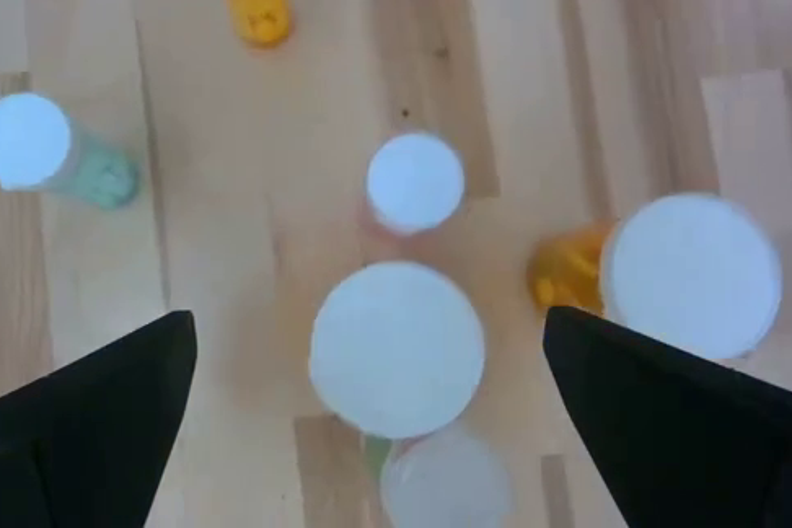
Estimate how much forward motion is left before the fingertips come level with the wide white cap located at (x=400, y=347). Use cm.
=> The wide white cap located at (x=400, y=347) lies ahead of the gripper tips, along the gripper axis, by 2.0 cm.
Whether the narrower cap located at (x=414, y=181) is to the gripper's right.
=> yes
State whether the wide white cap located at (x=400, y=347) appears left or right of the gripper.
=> To grasp the wide white cap located at (x=400, y=347), the jaws have to slide right.
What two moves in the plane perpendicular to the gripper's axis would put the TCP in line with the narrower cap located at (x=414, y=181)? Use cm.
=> The sideways and vertical offset from the gripper's axis to the narrower cap located at (x=414, y=181) is 1.5 cm to the right and 2.2 cm up.
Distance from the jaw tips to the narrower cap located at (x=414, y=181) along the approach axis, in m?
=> The axial distance from the jaws to the narrower cap located at (x=414, y=181) is 0.043 m.
